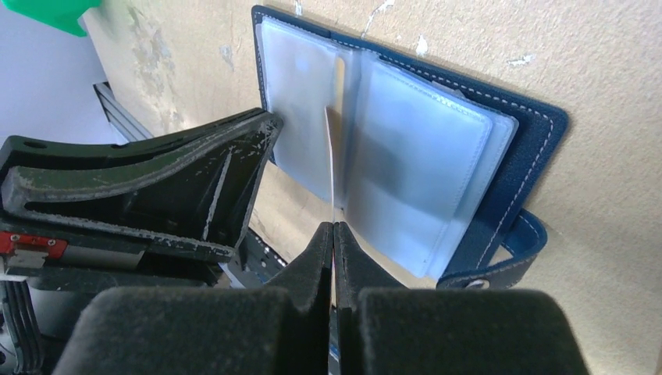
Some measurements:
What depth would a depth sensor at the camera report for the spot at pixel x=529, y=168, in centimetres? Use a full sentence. The spot at pixel x=529, y=168 appears at a camera distance of 11.8 centimeters.
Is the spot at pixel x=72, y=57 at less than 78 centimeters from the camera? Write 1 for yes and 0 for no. 1
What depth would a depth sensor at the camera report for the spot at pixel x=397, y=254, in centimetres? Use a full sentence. The camera is separated from the spot at pixel x=397, y=254 by 18.1 centimeters.
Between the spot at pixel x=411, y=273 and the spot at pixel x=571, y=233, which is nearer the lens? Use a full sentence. Of the spot at pixel x=571, y=233 and the spot at pixel x=411, y=273, the camera is closer to the spot at pixel x=571, y=233.
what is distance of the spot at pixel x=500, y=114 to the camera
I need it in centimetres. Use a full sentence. Judging by eye, the spot at pixel x=500, y=114 is 11.2 centimeters from the camera.
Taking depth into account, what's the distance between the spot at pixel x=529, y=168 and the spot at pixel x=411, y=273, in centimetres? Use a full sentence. A string stretched from the spot at pixel x=529, y=168 to the spot at pixel x=411, y=273 would measure 9.6 centimeters.
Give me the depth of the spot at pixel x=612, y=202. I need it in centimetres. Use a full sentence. Looking through the camera, the spot at pixel x=612, y=202 is about 10.8 centimeters away.
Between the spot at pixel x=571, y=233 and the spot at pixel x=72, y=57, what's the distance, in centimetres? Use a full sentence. The distance of the spot at pixel x=571, y=233 from the spot at pixel x=72, y=57 is about 64.0 centimeters.
